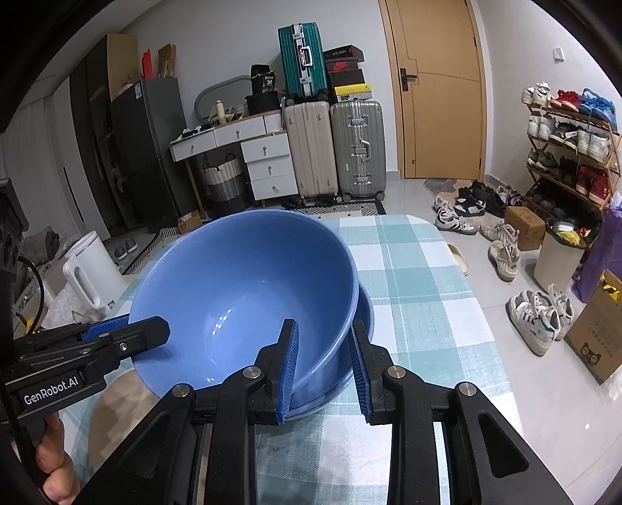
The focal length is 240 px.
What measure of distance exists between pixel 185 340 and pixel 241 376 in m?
0.149

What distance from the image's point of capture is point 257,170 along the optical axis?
1842mm

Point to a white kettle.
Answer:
(91, 272)

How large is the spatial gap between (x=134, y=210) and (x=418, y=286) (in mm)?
3081

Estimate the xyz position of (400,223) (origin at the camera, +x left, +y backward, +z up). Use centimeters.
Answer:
(-18.3, -52.6, 10.3)

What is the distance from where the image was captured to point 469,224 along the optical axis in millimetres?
1348

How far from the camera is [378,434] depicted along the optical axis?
198 mm

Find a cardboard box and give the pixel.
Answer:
(594, 342)

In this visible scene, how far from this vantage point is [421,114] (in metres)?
2.006

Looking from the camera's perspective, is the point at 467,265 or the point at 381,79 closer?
the point at 467,265

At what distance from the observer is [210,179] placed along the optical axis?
1870 millimetres

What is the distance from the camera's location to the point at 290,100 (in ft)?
4.878

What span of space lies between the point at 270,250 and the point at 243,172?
210.5cm

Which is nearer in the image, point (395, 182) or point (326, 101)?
point (326, 101)

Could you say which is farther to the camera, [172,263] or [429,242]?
[429,242]

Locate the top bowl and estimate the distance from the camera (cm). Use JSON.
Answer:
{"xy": [241, 295], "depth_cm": 23.4}

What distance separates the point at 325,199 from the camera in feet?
6.217

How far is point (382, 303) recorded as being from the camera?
0.345 meters

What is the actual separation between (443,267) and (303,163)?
163.6 centimetres

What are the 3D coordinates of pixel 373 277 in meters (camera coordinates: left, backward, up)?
(-0.086, -0.395, -0.014)
